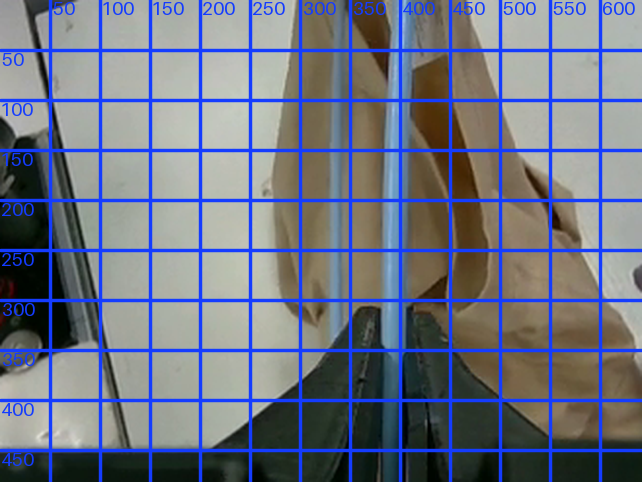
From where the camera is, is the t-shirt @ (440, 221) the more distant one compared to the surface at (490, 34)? No.
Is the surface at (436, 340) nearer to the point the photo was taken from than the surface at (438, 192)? Yes.
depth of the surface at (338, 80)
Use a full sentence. Seen from the camera, the surface at (338, 80) lies at a depth of 327 mm.
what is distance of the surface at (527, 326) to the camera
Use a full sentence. As far as I can tell, the surface at (527, 326) is 369 mm from the camera.
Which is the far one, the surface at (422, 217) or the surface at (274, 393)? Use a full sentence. Of the surface at (422, 217) and the surface at (274, 393), the one farther from the camera is the surface at (274, 393).
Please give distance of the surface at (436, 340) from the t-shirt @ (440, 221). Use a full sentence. From the surface at (436, 340) to the t-shirt @ (440, 221) it is 230 mm.
